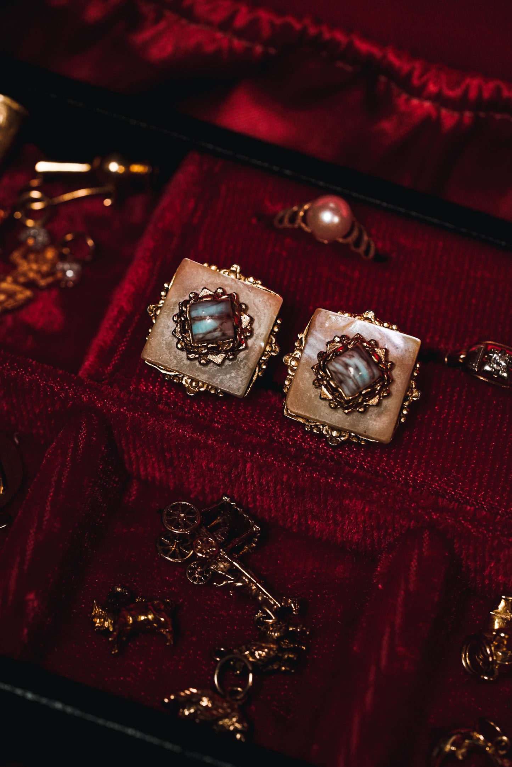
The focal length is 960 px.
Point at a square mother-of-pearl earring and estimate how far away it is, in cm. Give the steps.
Pixel: (213, 329)
Opposite edges: (148, 364), (276, 294)
Size in pixels = √((276 - 148)² + (364 - 294)²) = 146 px
True size ≈ 2.8 cm
Depth = focal length · true size / size in pixels = 960 · 2.8 / 146 = 18.4 cm
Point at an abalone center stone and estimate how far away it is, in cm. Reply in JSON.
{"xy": [354, 370], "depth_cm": 17.9}
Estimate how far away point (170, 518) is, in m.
0.188
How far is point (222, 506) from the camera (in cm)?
19.1
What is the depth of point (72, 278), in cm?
22.3
